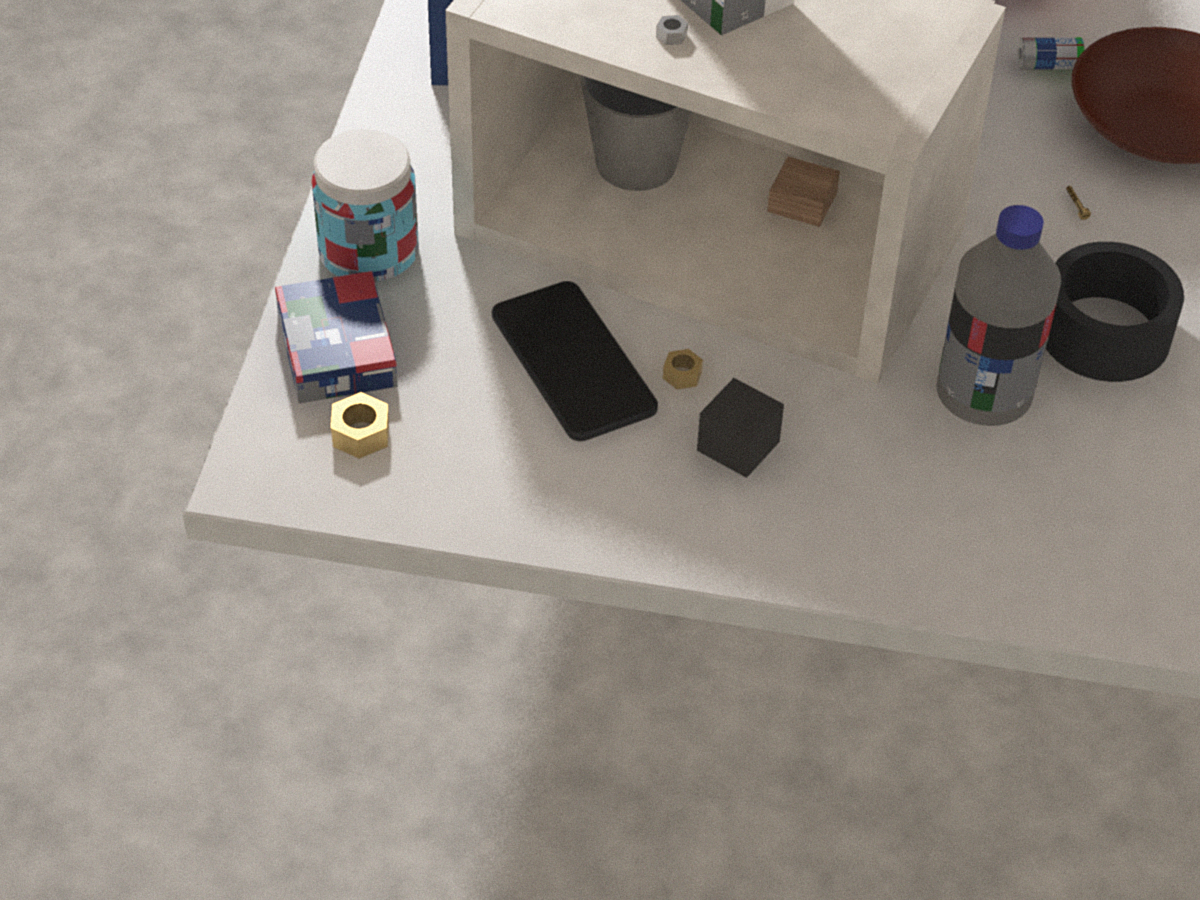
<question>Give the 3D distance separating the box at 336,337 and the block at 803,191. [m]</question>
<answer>0.37</answer>
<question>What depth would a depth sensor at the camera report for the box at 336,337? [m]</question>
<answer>1.66</answer>
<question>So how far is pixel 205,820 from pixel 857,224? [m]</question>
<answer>1.00</answer>
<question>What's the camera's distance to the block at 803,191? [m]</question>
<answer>1.75</answer>
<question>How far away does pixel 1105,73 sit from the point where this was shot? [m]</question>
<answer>1.89</answer>
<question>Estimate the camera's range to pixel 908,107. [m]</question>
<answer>1.55</answer>
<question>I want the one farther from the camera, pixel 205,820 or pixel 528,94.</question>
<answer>pixel 205,820</answer>
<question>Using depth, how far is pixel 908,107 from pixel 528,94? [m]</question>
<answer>0.34</answer>
